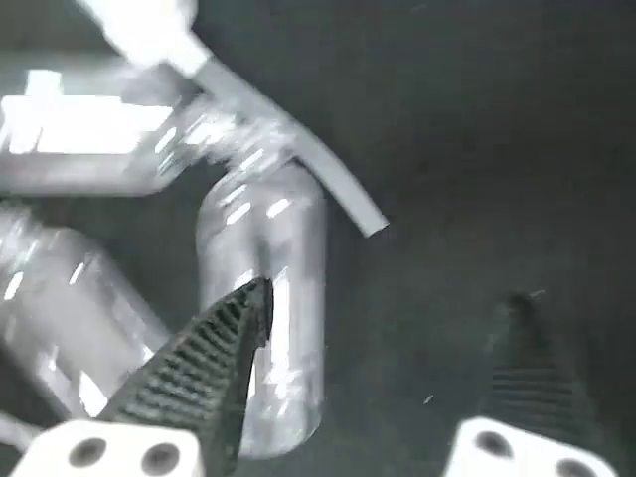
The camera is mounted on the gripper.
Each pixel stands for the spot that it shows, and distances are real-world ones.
How far do you reckon point column 540, row 301 is from point column 387, row 441?
=> About 8.7 centimeters.
Checking: how far is point column 540, row 301 from my camera right now?
=> The depth is 18.4 centimeters.
Please tell me the depth of point column 422, row 444 as seen from the camera.
=> About 19.2 centimeters from the camera.
depth from camera for point column 387, row 441
=> About 19.3 centimeters.
Find the depth of point column 343, row 150.
=> Estimated at 18.6 centimeters.
